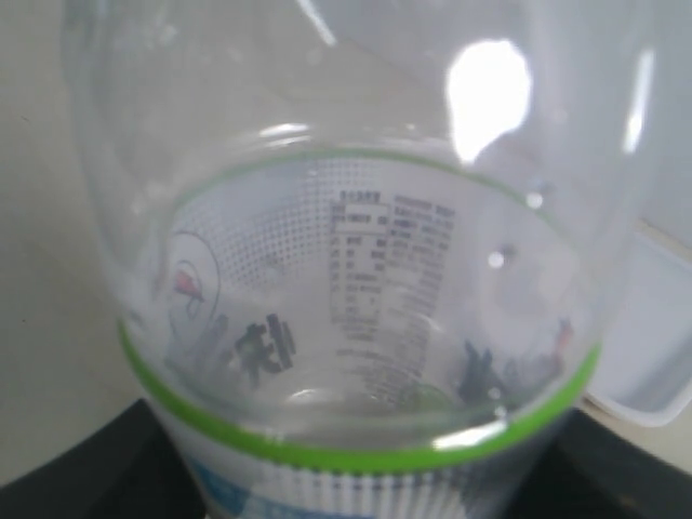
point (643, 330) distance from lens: 29.9 centimetres
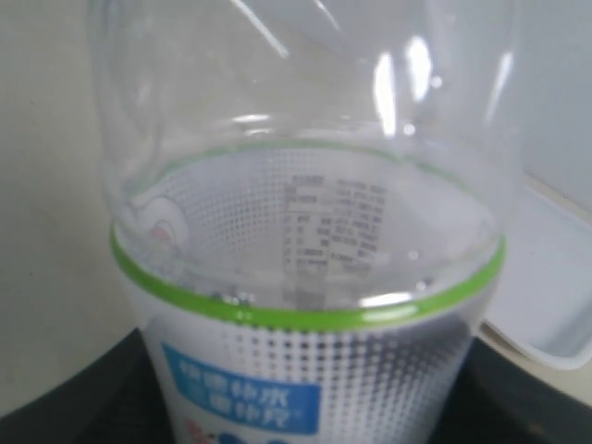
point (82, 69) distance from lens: 39.4 centimetres
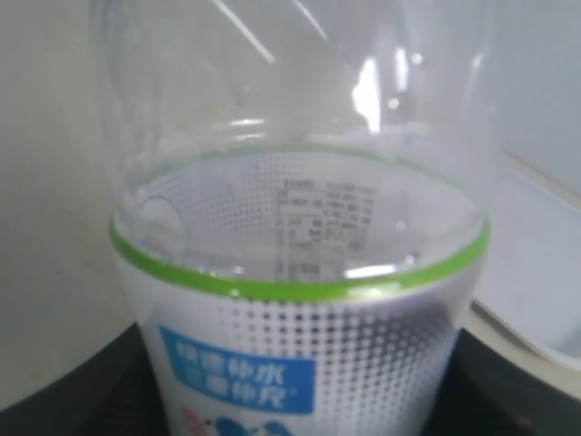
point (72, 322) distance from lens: 20.2 centimetres
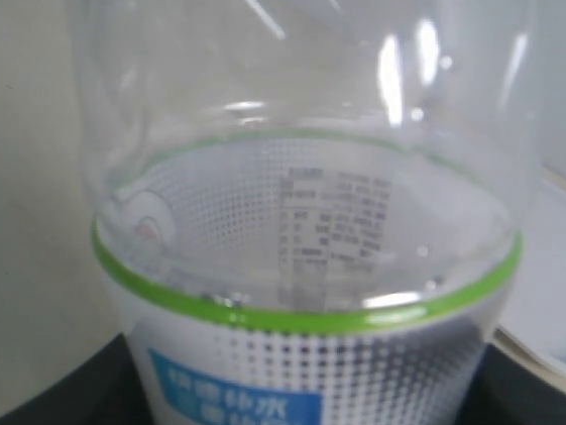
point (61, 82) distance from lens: 35.7 centimetres
